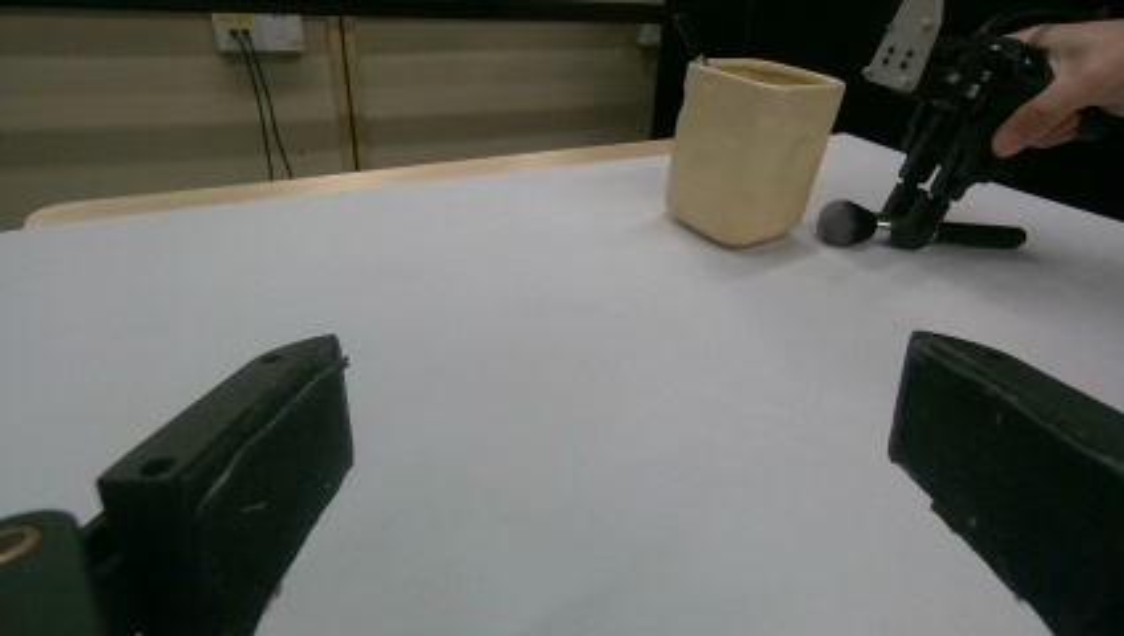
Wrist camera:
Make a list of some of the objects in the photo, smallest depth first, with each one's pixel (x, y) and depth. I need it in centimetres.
beige ceramic cup: [751, 136]; 34.9 cm
white power outlet: [274, 33]; 122.5 cm

